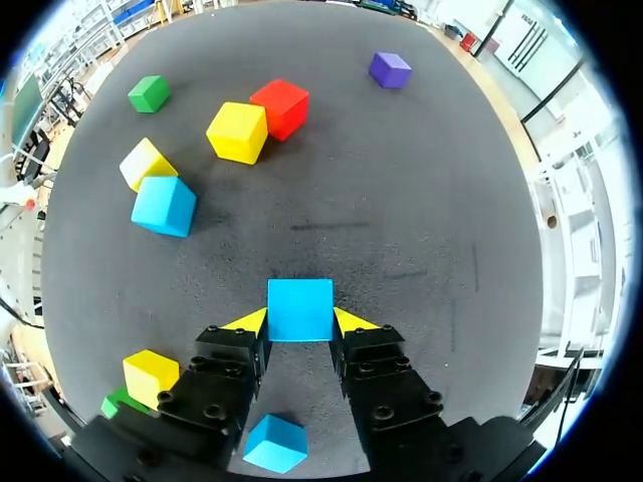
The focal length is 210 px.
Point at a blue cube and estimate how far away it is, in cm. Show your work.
Position in the image: (299, 306)
Edges: (267, 310), (334, 310)
Size in the image = 334 - 267 = 67 px
Actual size ~ 3.0 cm
Distance from the camera = focal length * actual size / size in the image = 210 * 3.0 / 67 = 9.4 cm
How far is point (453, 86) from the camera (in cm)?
19.3
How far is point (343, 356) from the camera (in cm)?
6.8
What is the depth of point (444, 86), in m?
0.188
